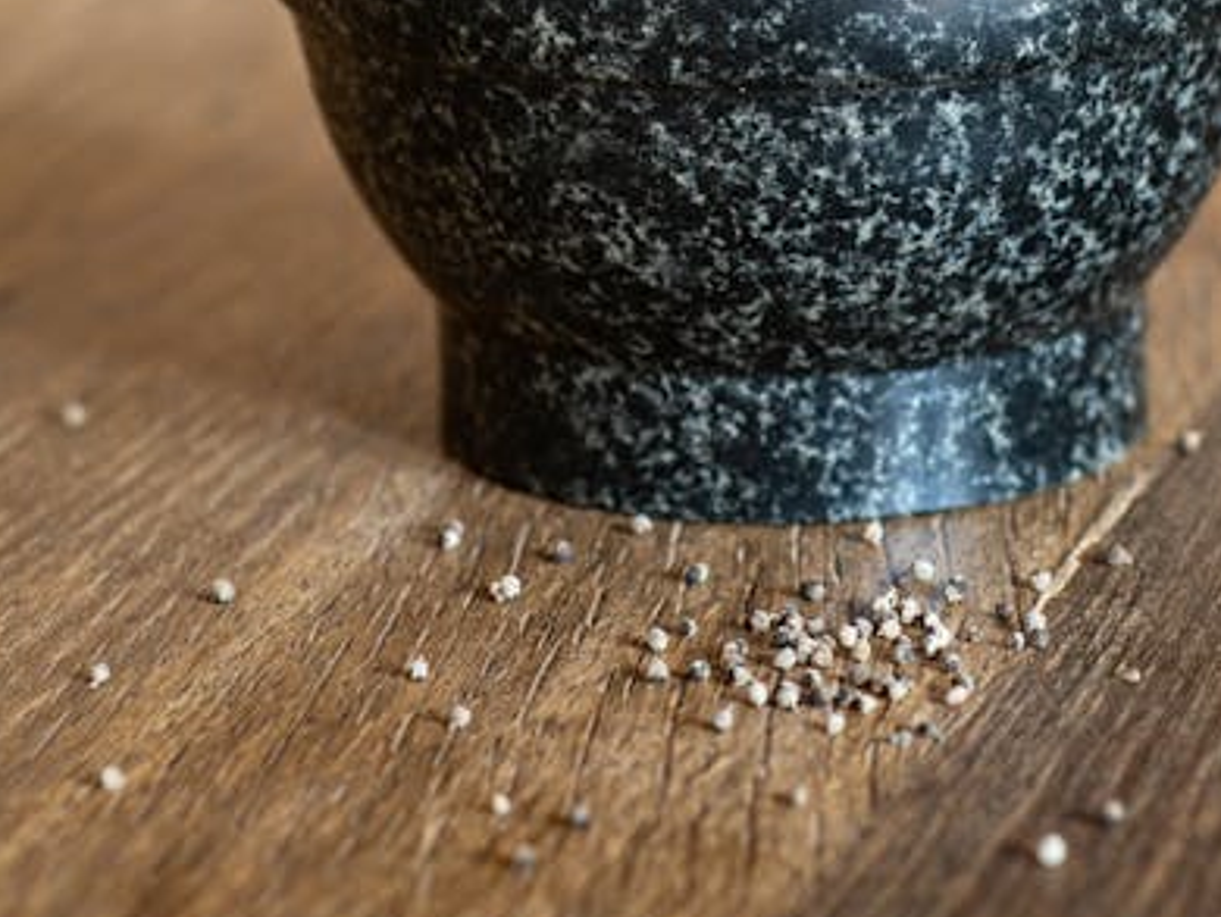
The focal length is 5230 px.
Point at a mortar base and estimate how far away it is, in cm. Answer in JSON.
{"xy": [793, 427], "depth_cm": 69.0}
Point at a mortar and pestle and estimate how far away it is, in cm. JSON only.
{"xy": [749, 4], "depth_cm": 64.8}
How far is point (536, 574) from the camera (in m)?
0.679
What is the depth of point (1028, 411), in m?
0.700
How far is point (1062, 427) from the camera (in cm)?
70.5
